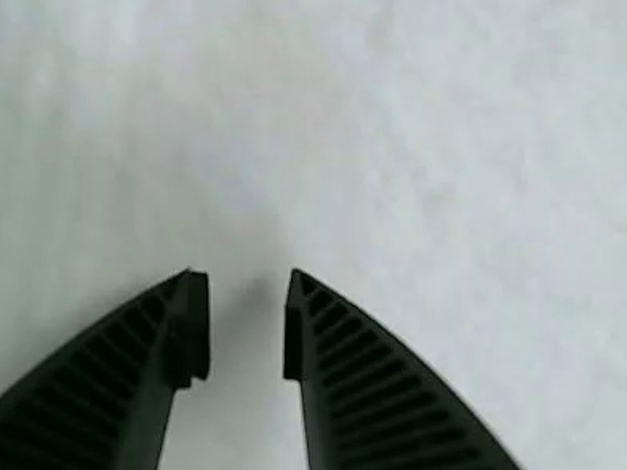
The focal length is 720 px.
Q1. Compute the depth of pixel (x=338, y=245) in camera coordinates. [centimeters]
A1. Roughly 13cm.

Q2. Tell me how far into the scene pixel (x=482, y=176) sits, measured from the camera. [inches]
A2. Roughly 5in.

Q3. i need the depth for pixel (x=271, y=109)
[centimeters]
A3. Roughly 13cm.

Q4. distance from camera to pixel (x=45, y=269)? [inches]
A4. Roughly 5in.

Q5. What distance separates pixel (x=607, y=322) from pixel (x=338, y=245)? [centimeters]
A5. Roughly 5cm.

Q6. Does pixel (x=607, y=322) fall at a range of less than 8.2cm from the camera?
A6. No.

